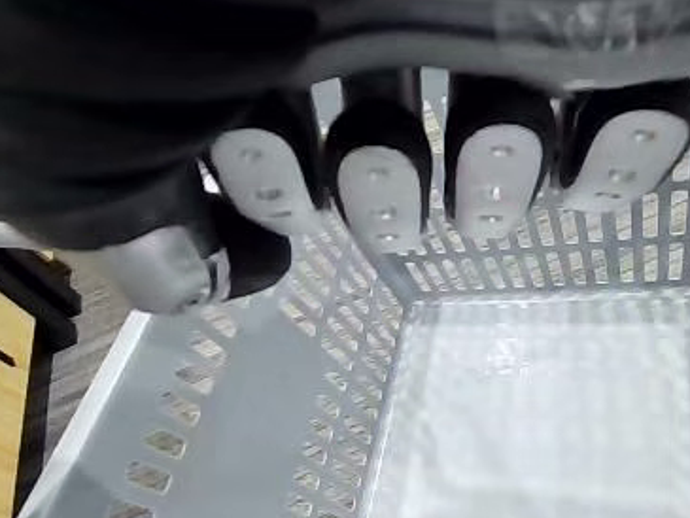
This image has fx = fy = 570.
Comparing point column 208, row 414 with point column 450, row 27, the object at greater depth is point column 208, row 414.
Comparing point column 605, row 511 with point column 70, row 456, the object at greater depth is point column 605, row 511.
Comparing point column 422, row 335 with point column 259, row 337, the object at greater depth is point column 422, row 335.
The estimated depth of point column 475, row 496 from the camera is 12.8 inches.
Point column 422, row 335 and point column 475, row 496 are 4.4 inches apart.
A straight line from point column 70, row 456 to point column 450, row 27 would be 7.9 inches long.
